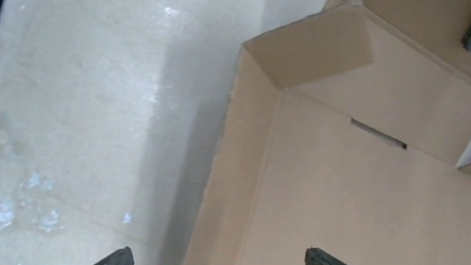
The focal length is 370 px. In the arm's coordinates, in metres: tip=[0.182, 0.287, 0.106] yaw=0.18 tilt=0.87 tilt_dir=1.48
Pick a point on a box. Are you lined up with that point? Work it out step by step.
Box: pixel (364, 93)
Where the gripper would land if it went straight down: (174, 223)
Offset right in the picture ≈ 0.127 m
Offset up in the picture ≈ 0.088 m
Picture right, in the arm's axes = (cos(yaw), sin(yaw)) = (cos(0.18), sin(0.18)) = (0.984, 0.179)
Picture up, in the arm's axes = (-sin(yaw), cos(yaw)) = (-0.179, 0.984)
Move = offset right × picture right + offset up × picture up = 0.127 × (0.984, 0.179) + 0.088 × (-0.179, 0.984) = (0.109, 0.109) m
Goal = tip + move = (0.182, 0.287) + (0.109, 0.109) = (0.291, 0.396) m
Length of the move = √(0.109² + 0.109²) = 0.154 m
Lined up (within 0.02 m)? 0.154 ≥ 0.02, so no
